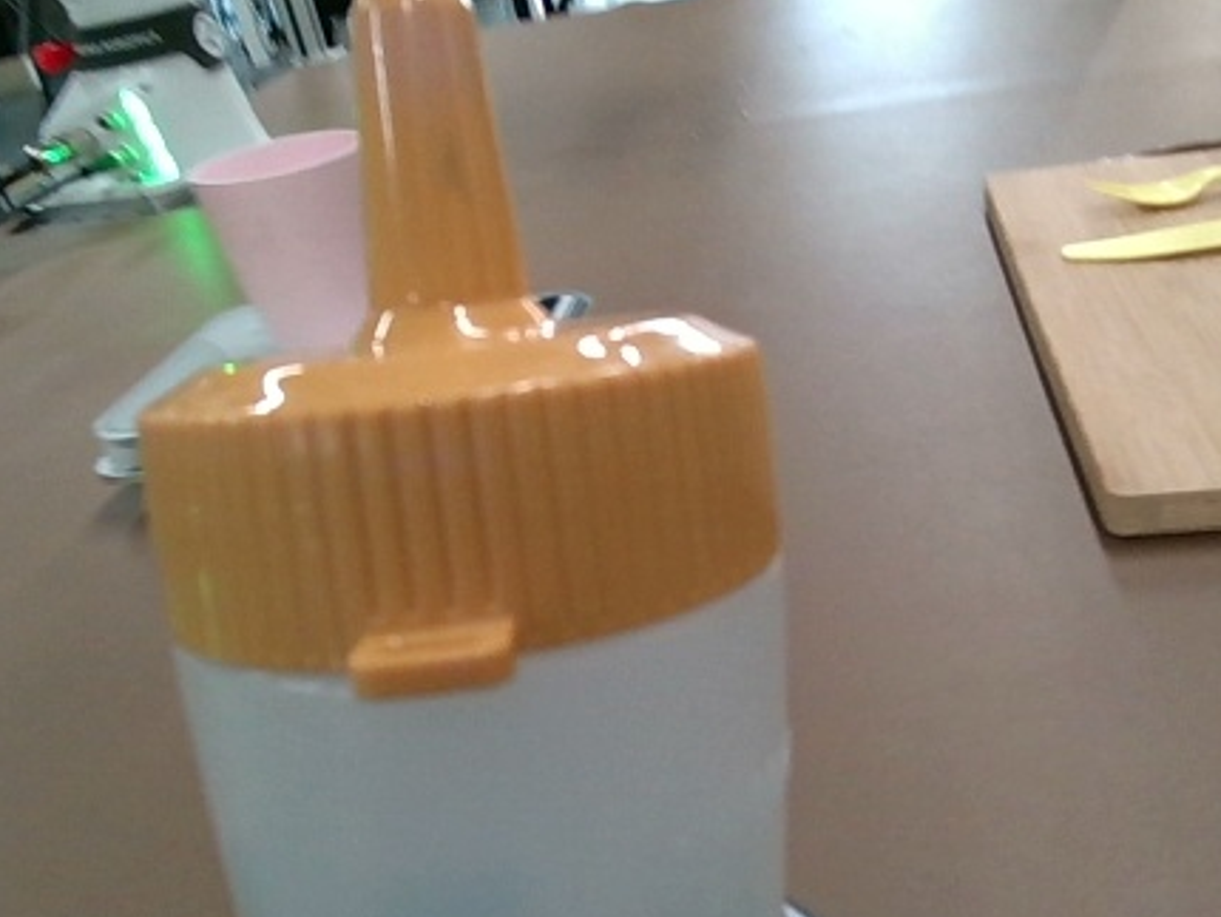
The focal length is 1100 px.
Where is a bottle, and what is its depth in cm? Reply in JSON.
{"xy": [469, 563], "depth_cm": 7.6}
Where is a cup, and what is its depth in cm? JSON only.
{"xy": [282, 200], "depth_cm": 43.9}
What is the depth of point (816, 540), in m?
0.37
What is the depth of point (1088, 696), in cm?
29.0
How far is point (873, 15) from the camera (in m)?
1.17
